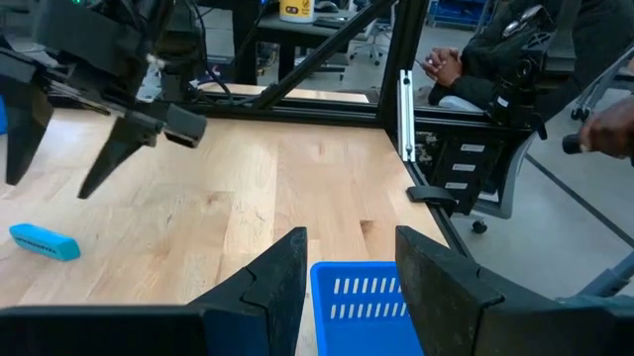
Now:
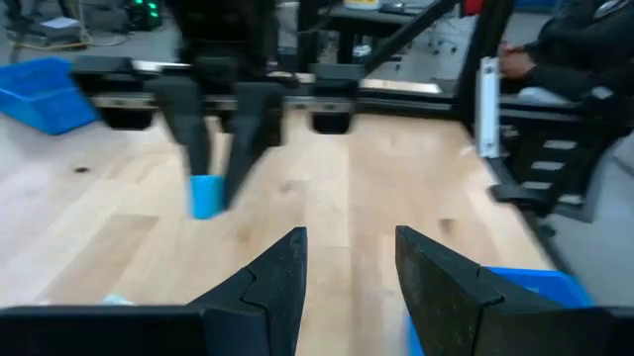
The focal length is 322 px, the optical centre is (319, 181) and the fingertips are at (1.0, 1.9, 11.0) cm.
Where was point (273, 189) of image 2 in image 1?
[200, 200]
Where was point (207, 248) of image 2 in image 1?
[122, 264]
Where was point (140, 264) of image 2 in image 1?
[43, 286]
